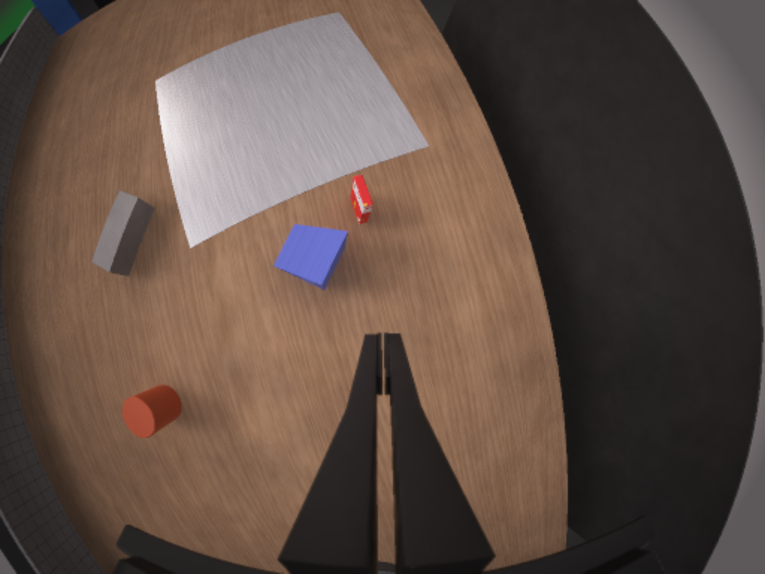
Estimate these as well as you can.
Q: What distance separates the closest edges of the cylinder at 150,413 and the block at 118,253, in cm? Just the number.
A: 11.9
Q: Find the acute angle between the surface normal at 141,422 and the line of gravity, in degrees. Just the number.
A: 0
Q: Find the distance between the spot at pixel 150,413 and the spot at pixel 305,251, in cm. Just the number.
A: 20.0
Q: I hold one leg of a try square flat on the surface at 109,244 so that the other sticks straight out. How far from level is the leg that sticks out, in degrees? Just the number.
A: 88
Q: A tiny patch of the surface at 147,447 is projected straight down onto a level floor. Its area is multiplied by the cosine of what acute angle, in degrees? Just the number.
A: 0
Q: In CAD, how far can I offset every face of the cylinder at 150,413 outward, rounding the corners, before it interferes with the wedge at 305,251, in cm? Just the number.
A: 16.6
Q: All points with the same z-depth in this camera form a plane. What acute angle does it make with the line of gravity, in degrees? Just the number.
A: 80
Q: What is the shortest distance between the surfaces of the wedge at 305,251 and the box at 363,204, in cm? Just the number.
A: 2.6
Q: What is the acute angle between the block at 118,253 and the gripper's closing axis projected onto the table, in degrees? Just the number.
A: 69
